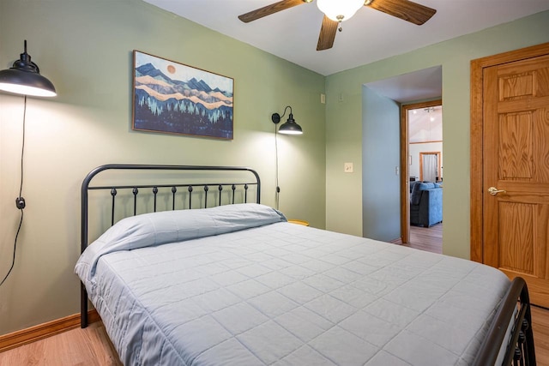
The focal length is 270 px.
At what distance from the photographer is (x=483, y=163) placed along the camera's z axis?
8.29ft

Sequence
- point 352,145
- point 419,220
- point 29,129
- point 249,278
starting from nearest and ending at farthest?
point 249,278, point 29,129, point 352,145, point 419,220

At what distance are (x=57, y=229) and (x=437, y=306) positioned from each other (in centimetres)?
216

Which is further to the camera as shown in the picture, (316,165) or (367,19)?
(316,165)

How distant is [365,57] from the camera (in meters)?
3.09

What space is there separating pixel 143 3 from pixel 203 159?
129 centimetres

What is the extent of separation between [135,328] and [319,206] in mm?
2879

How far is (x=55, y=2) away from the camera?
174 centimetres

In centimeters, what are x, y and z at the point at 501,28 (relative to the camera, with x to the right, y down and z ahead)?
(203, -138, 241)

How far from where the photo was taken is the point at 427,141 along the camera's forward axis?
9.22 metres

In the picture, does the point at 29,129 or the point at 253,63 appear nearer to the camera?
the point at 29,129

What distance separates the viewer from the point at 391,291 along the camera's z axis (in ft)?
3.48

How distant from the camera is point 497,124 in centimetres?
245

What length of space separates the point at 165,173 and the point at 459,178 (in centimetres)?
276

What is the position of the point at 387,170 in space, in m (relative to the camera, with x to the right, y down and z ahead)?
(1.62, -0.18, 3.86)

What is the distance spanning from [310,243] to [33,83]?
5.86ft

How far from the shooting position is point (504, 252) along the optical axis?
2.46 m

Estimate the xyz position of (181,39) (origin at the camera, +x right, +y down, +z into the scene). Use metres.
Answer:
(-0.79, -1.22, 2.30)

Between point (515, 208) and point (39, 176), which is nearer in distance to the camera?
point (39, 176)

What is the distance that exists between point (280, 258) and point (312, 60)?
2.56 m

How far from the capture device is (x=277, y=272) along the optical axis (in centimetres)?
126

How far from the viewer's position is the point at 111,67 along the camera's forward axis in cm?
196

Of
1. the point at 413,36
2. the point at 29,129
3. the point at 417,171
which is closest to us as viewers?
the point at 29,129
